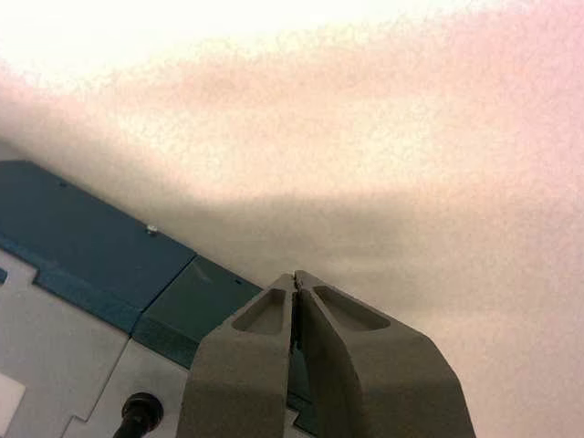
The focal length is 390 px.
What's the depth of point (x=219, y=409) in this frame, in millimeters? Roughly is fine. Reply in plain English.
Roughly 69 mm from the viewpoint.

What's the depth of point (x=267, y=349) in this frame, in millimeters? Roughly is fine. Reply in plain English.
Roughly 78 mm from the viewpoint.

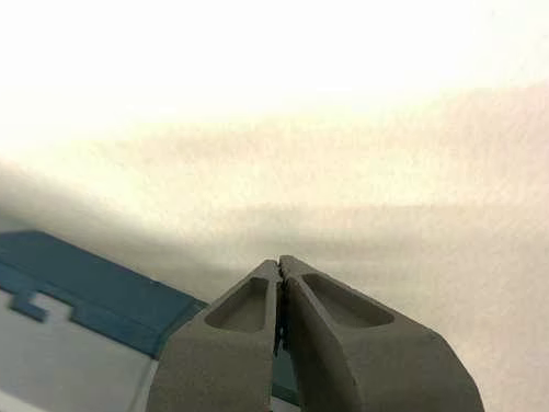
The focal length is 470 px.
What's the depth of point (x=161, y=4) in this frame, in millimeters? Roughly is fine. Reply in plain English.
Roughly 265 mm from the viewpoint.

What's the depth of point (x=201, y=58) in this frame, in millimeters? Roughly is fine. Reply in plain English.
Roughly 264 mm from the viewpoint.

